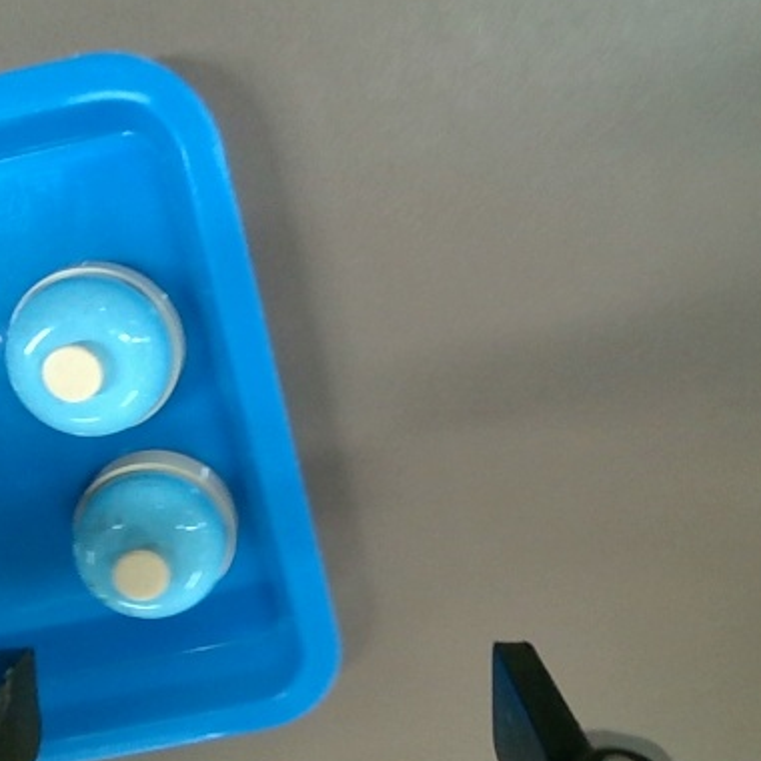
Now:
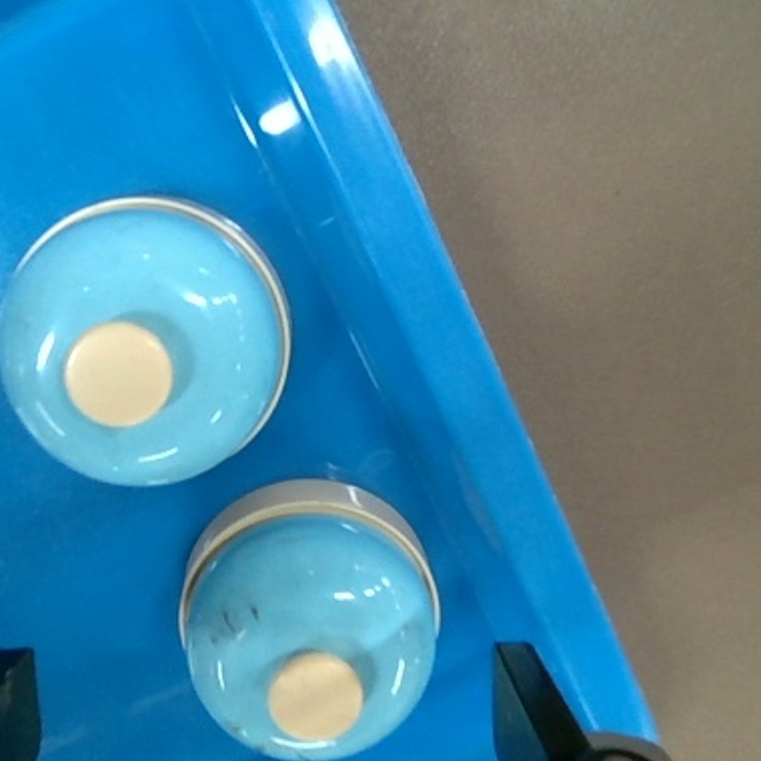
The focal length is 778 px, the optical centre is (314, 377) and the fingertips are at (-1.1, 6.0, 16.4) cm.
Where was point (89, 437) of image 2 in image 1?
[47, 401]
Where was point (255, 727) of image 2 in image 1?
[103, 587]
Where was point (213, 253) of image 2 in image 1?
[142, 313]
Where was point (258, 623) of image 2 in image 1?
[118, 528]
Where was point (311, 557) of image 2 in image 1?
[160, 498]
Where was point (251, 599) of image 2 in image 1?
[118, 514]
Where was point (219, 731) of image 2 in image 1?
[83, 585]
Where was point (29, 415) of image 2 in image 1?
[16, 380]
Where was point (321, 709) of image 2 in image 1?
[141, 584]
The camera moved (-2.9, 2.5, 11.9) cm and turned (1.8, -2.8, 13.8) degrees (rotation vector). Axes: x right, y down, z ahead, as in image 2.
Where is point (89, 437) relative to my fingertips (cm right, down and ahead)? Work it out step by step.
Same point in image 1: (47, 401)
Lens distortion: small
With the camera's turn undone = (47, 401) rotated by (-1.8, 2.8, -13.8) degrees = (104, 482)
Shift in y = 482 - 437 = 45 px
Pixels from centre = 482 - 377 = 105 px
Depth = (focal length * move down - pixels from centre * move ahead) / shift = (778 * 2.5 - 105 * 11.9) / 45 = (1945 - 1249.5) / 45 = 695.5 / 45 = 15.5 cm
Right of the camera = (x - centre x) * depth / focal length = (89 - 314) * 15.5 / 778 = -4.5 cm
Down from the camera = (y - centre y) * depth / focal length = (437 - 377) * 15.5 / 778 = 1.2 cm
From the fingertips = (right, down, depth) - fingertips = (-4.5, 1.2, 15.5) - (-1.1, 6.0, 16.4) = (-3.4, -4.8, -0.9) cm
Would closing now pinch that exact spot? no
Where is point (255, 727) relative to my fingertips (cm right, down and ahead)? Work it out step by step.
Same point in image 1: (103, 587)
Lens distortion: small
With the camera's turn undone = (103, 587) rotated by (-1.8, 2.8, -13.8) degrees = (200, 651)
Shift in y = 651 - 727 = -76 px
Pixels from centre = 651 - 377 = 274 px
Depth = (focal length * move down - pixels from centre * move ahead) / shift = (778 * 2.5 - 274 * 11.9) / (-76) = (1945 - 3260.6) / (-76) = -1315.6 / (-76) = 17.3 cm
Right of the camera = (x - centre x) * depth / focal length = (255 - 314) * 17.3 / 778 = -1.3 cm
Down from the camera = (y - centre y) * depth / focal length = (727 - 377) * 17.3 / 778 = 7.8 cm
From the fingertips = (right, down, depth) - fingertips = (-1.3, 7.8, 17.3) - (-1.1, 6.0, 16.4) = (-0.2, 1.8, 0.9) cm
Would closing now pinch that exact spot? no
